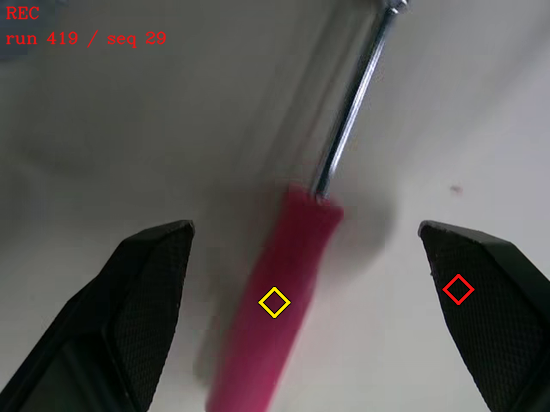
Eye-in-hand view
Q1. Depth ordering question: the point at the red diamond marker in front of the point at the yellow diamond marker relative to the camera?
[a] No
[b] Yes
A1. [b]

